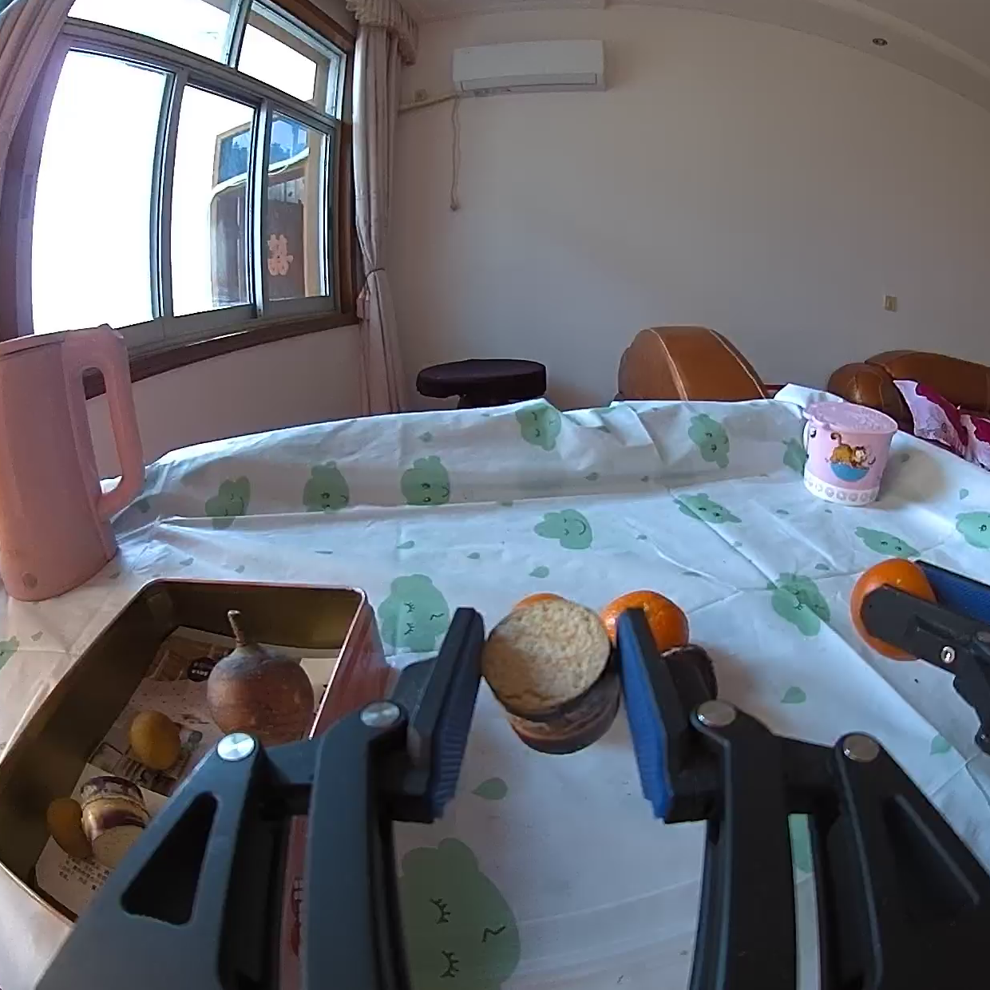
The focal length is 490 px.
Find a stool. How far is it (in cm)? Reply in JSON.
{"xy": [485, 382], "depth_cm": 200.8}
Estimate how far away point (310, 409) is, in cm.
182.5
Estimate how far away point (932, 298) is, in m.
2.102
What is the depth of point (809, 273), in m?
2.175
